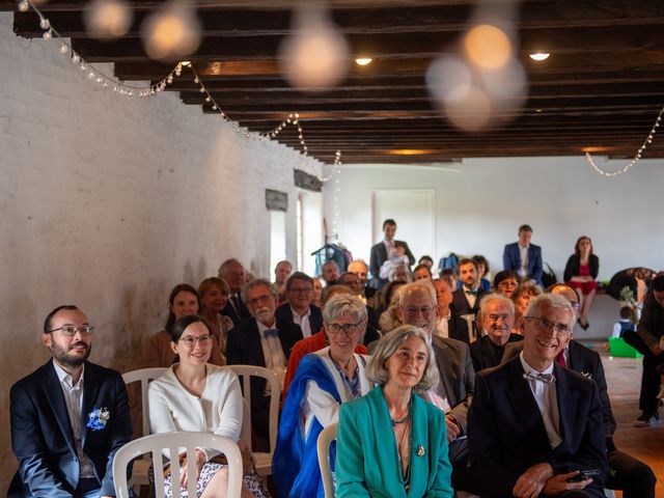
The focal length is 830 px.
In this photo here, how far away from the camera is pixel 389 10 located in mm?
4297

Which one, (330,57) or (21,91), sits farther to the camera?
(330,57)

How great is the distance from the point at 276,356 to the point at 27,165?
74.0 inches

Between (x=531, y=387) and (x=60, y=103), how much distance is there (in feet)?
9.72

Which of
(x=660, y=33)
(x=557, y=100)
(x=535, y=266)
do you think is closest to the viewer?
(x=660, y=33)

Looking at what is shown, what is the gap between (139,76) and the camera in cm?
559

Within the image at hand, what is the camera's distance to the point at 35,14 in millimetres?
4105

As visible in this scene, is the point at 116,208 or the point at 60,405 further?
the point at 116,208

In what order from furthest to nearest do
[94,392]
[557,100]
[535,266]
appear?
[535,266] → [557,100] → [94,392]

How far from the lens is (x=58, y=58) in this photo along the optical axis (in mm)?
4621

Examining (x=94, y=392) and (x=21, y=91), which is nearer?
(x=94, y=392)

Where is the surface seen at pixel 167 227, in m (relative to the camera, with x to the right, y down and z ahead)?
(-1.29, -0.17, 6.52)

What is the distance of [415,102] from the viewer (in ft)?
24.3

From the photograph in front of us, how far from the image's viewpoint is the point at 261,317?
204 inches

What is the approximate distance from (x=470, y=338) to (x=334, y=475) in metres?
3.24

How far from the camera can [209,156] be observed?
7762mm

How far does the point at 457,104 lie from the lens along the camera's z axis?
716 cm

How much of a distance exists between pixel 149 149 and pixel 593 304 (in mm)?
9375

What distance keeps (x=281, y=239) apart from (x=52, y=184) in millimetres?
6824

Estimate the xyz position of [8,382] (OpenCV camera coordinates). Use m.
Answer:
(-1.57, 0.65, 4.04)

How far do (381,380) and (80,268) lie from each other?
239 cm

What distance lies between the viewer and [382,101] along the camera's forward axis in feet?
23.2

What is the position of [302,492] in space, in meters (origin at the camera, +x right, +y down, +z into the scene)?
(-0.12, 1.00, 3.43)
